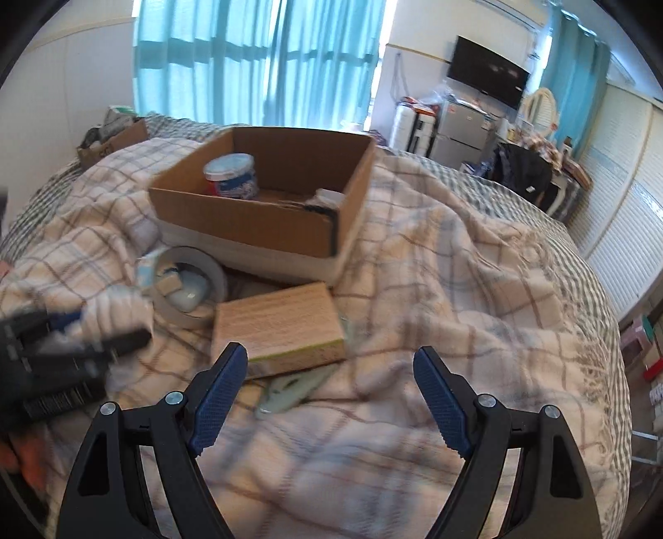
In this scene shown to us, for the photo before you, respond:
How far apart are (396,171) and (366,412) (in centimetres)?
39.0

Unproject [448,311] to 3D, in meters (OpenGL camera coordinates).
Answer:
(0.115, -0.033, -0.229)

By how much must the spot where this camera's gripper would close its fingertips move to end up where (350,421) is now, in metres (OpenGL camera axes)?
(0.012, -0.057, -0.018)

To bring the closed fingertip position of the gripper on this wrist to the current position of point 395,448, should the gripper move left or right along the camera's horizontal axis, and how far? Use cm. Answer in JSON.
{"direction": "right", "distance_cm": 3.5}

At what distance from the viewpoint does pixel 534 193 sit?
3.192ft

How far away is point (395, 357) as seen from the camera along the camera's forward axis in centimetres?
19.6

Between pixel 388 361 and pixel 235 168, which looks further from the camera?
pixel 235 168

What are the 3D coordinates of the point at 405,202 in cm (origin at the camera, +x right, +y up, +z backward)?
(11.6, 11.7, -37.5)

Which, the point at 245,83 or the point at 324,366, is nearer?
the point at 324,366

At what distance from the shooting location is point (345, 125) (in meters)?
2.092

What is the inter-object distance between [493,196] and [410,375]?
1.669 ft

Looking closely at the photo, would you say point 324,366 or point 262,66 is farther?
point 262,66

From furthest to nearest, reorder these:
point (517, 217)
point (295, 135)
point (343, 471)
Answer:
point (517, 217), point (295, 135), point (343, 471)

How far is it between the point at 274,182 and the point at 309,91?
216.2 centimetres

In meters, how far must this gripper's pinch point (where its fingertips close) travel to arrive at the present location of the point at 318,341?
0.056

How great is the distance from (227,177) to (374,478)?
306 mm

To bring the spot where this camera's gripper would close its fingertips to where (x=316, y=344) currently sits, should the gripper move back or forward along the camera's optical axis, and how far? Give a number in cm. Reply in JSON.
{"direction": "forward", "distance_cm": 5.3}

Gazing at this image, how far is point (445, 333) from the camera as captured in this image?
19.5cm

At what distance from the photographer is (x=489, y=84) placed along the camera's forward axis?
53.83 inches

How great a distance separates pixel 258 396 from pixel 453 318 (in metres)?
0.196

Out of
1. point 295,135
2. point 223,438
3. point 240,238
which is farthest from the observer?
point 295,135

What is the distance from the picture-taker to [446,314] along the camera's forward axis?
22.5cm

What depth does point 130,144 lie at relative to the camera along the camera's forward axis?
18.97 inches

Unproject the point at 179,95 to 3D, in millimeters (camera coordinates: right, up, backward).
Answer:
(-765, 919, -869)

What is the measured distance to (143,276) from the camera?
0.223 metres

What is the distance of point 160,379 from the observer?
0.184 metres

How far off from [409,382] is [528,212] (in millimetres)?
573
